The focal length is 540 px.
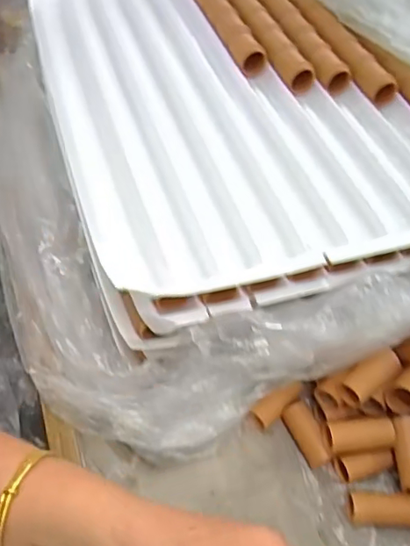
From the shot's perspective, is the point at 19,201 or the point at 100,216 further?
the point at 19,201

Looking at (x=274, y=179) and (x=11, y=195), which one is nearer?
(x=274, y=179)

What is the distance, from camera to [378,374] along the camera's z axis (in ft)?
1.26

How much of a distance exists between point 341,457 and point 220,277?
0.519ft

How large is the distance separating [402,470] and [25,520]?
0.25 metres

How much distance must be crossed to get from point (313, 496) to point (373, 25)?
15.78 inches

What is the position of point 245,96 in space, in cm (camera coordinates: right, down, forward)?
(3.6, -15.7, 49.5)

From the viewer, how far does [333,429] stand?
375mm

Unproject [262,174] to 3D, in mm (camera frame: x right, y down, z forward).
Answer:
(45, -76, 430)

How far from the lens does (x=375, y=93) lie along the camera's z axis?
46.8 cm

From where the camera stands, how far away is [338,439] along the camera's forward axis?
37.3 cm

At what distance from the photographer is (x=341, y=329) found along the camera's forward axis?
317 millimetres

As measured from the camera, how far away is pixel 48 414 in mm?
380

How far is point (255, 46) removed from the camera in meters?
0.49

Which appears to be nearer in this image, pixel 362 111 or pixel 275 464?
pixel 275 464

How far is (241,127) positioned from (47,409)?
0.918ft

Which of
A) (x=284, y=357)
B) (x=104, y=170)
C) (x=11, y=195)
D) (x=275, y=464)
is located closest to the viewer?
(x=284, y=357)

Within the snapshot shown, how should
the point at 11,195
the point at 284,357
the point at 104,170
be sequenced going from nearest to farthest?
the point at 284,357
the point at 104,170
the point at 11,195

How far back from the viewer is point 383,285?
13.38 inches

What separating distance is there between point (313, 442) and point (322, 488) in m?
0.03

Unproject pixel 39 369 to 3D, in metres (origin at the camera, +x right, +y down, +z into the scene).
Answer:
(-0.117, 0.069, 0.379)

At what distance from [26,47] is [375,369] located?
0.48 meters

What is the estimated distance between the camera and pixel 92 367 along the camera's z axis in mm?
364
